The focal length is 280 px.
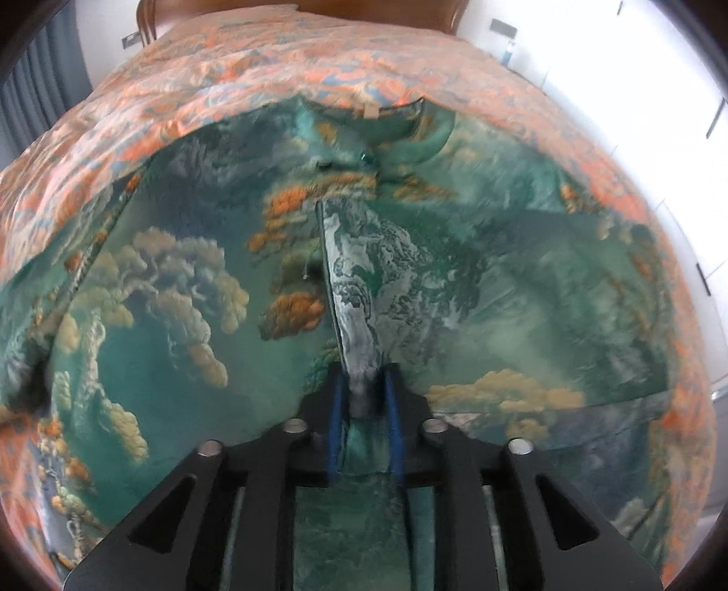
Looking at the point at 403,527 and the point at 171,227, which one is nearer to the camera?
the point at 403,527

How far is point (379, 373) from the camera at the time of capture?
110 millimetres

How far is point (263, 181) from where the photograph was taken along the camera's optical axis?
0.548 feet

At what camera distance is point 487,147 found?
0.718 ft

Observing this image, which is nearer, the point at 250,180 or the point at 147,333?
the point at 147,333

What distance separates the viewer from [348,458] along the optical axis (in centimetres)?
10.0

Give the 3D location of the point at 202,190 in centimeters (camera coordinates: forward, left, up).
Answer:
(15.6, 10.7, 7.4)

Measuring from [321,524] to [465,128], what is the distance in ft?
1.048

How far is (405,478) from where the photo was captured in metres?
0.062

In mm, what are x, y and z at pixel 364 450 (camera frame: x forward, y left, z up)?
(101, -1, -60)

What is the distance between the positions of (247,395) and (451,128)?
10.74 inches

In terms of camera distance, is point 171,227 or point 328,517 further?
point 171,227

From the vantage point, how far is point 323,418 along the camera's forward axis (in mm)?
81

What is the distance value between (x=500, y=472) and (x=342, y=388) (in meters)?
0.061

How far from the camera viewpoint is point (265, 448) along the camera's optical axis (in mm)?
65

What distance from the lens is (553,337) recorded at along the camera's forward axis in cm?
14.6
